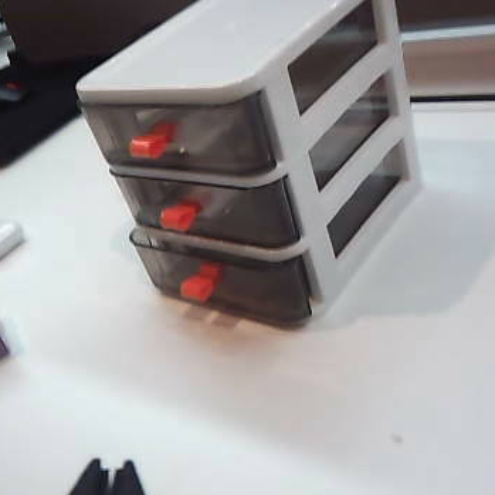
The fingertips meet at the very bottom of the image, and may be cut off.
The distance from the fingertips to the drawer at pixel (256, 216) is 0.266 m.
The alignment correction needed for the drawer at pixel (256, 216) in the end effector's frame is 0.049 m to the right and 0.093 m down.
